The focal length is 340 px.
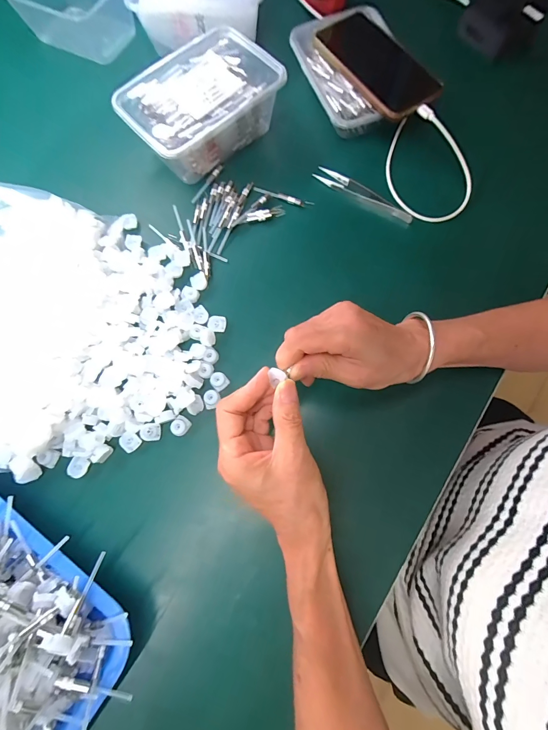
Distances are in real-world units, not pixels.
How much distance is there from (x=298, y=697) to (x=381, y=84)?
624mm

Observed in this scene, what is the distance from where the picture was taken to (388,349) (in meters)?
0.257

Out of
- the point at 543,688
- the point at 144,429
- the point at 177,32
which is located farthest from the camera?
the point at 177,32

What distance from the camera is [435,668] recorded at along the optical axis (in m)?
0.311

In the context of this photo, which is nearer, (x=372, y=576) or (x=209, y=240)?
(x=372, y=576)

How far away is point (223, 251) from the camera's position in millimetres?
382

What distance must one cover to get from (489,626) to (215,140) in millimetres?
488

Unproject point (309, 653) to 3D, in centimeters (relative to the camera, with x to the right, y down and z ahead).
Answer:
(2.4, 19.2, 22.4)

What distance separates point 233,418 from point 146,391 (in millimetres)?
128

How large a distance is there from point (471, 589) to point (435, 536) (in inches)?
3.90

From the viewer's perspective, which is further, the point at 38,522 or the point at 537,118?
the point at 537,118

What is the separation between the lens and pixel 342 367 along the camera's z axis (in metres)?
0.264

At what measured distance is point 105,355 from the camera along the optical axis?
0.330m

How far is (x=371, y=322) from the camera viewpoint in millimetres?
251

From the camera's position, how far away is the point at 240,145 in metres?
0.412

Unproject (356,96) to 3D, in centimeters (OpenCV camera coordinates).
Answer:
(9.8, -32.1, 40.1)

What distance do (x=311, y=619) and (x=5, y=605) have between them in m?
0.223

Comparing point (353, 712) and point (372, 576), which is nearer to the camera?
point (353, 712)

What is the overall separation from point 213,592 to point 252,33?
0.646 meters

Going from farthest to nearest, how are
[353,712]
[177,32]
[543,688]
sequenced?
[177,32], [353,712], [543,688]

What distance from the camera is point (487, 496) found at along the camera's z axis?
10.96 inches

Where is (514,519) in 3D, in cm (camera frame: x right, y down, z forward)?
(17.2, 11.1, 24.0)

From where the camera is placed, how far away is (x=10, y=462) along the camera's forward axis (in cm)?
30.3
